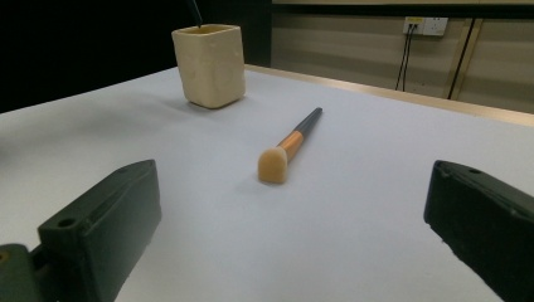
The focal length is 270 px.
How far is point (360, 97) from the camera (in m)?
0.427
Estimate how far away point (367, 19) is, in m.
1.357
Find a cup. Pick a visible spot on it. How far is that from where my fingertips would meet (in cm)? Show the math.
Where the fingertips would meet: at (287, 166), depth ≈ 11.2 cm
Cup: at (209, 64), depth ≈ 37.5 cm
Forward = object depth − fingertip depth = 37.5 − 11.2 = 26.3 cm
Right of the fingertips ≈ -8.6 cm
Down from the fingertips ≈ -12.4 cm
Total distance = √(forward² + right² + down²) = √(26.3² + (-8.6)² + (-12.4)²) = 30.3 cm
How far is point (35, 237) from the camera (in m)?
0.215
